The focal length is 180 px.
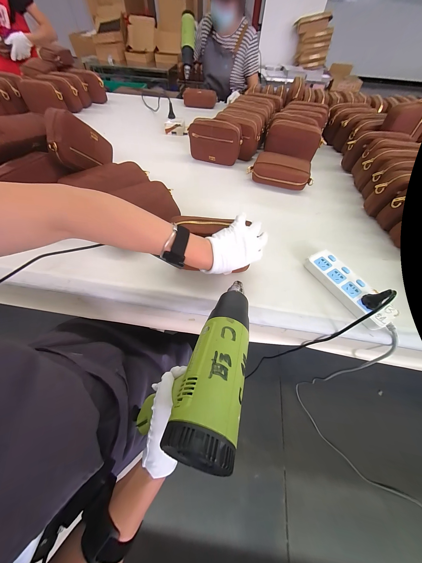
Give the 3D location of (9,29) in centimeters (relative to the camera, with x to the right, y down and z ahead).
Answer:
(-113.0, -140.7, 101.2)

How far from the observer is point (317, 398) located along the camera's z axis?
0.970 metres

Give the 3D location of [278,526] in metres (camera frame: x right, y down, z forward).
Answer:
(0.254, 0.919, 0.680)

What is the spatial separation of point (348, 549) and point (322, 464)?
0.205m

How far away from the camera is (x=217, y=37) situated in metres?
1.054

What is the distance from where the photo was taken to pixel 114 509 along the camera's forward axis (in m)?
0.221

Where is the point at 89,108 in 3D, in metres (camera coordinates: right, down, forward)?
(-0.674, -0.958, 1.001)

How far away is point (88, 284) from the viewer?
42.6 cm

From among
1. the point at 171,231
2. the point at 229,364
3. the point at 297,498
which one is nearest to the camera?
the point at 229,364

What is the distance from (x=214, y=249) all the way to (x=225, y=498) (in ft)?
3.292

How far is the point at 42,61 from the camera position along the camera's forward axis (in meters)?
0.960

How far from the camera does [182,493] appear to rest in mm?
738

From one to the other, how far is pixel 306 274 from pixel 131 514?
1.691 ft

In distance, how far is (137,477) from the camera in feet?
0.775

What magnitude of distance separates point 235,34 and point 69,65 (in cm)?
91.9

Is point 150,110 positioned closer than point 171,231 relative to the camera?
No

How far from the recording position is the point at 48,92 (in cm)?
83.0

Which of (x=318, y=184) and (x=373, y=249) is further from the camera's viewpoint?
(x=318, y=184)

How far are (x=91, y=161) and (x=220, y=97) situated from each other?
3.738ft

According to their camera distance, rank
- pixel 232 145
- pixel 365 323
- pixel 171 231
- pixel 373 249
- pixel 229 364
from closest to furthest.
pixel 229 364, pixel 171 231, pixel 365 323, pixel 373 249, pixel 232 145

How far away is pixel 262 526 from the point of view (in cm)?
67.6

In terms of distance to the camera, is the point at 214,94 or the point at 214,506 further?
the point at 214,94

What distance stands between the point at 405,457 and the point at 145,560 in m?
1.220
